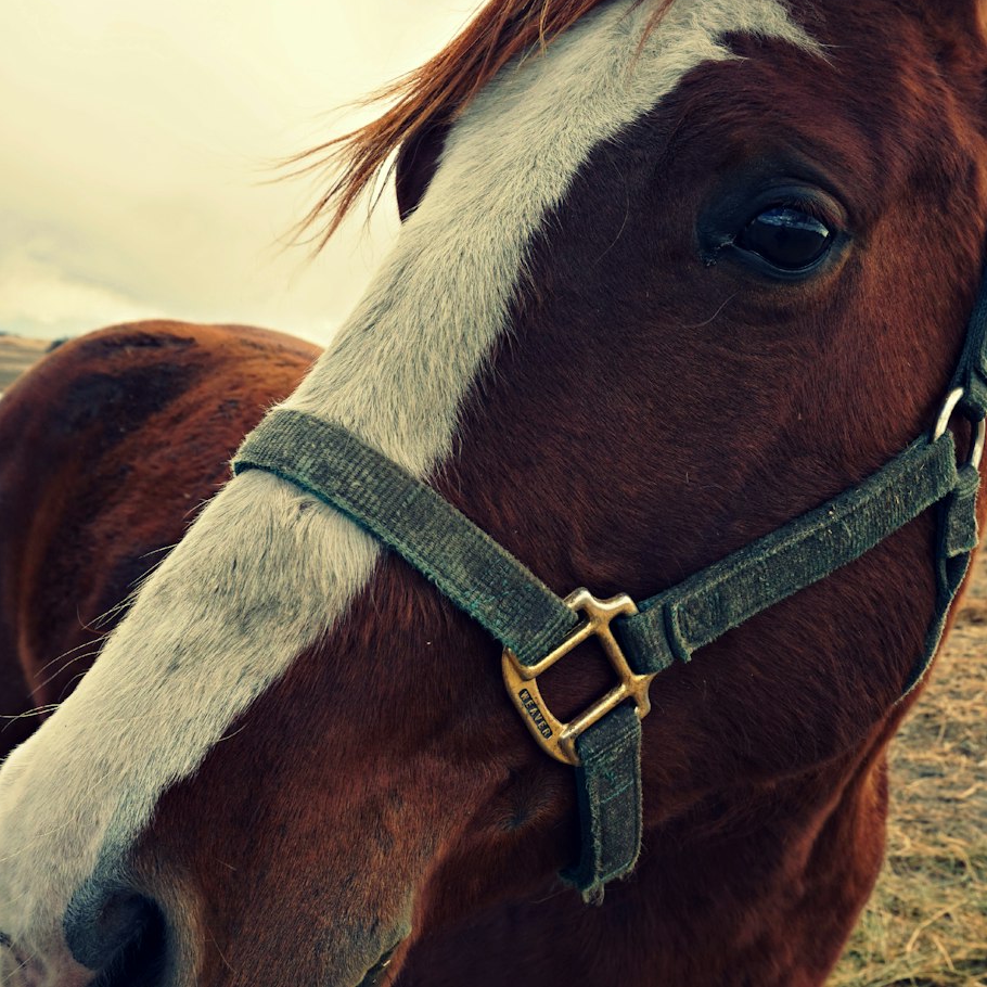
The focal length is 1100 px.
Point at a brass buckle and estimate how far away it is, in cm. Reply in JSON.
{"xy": [605, 705], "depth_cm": 38.9}
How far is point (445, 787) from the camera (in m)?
0.37
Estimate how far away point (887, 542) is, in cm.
43.7
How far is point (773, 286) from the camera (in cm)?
40.0
